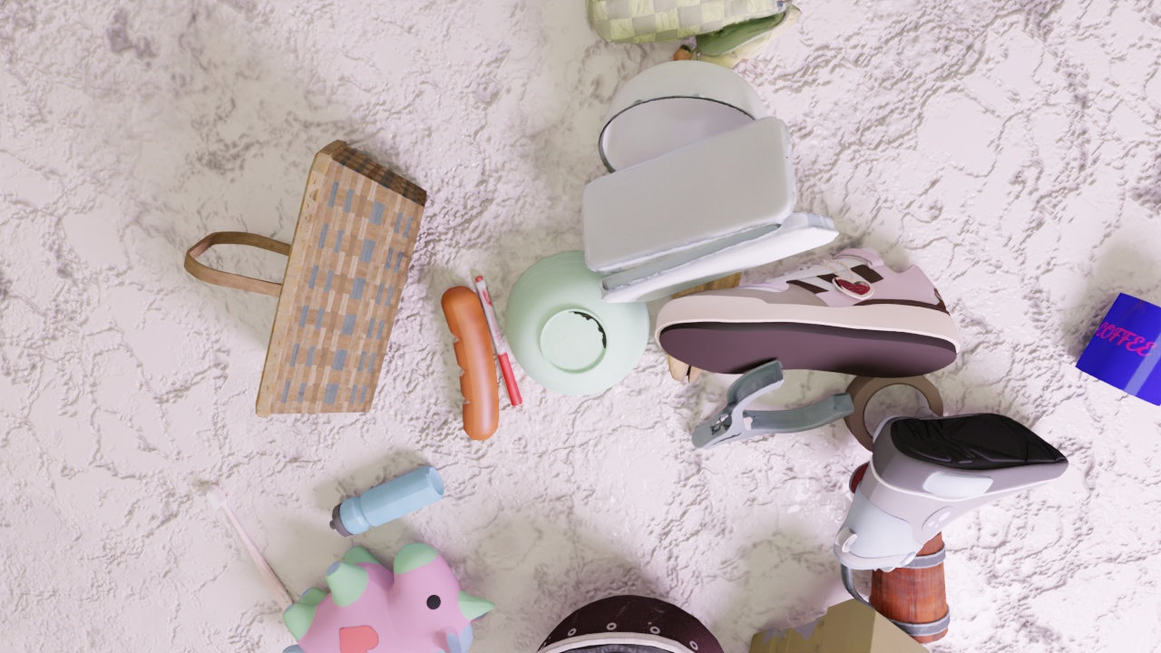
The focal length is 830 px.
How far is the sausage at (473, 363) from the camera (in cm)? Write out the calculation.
Opposite edges: (460, 285), (488, 438)
True size across the line of sight: about 16.0 cm
Apparent size = sqrt((488 - 460)^2 + (438 - 285)^2) = 156 px
Depth = focal length * true size / apparent size = 830 * 16.0 / 156 = 85.1 cm
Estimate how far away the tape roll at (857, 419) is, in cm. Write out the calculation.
Opposite edges: (848, 416), (942, 415)
True size across the line of sight: about 9.7 cm
Apparent size = sqrt((942 - 848)^2 + (416 - 415)^2) = 94 px
Depth = focal length * true size / apparent size = 830 * 9.7 / 94 = 85.6 cm
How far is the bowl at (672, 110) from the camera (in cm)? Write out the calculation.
Opposite edges: (598, 149), (756, 91)
True size across the line of sight: about 15.0 cm
Apparent size = sqrt((756 - 598)^2 + (149 - 91)^2) = 168 px
Depth = focal length * true size / apparent size = 830 * 15.0 / 168 = 74.1 cm
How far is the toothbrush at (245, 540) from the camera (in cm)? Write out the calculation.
Opposite edges: (209, 487), (290, 605)
True size across the line of sight: about 16.0 cm
Apparent size = sqrt((290 - 209)^2 + (605 - 487)^2) = 143 px
Depth = focal length * true size / apparent size = 830 * 16.0 / 143 = 92.9 cm
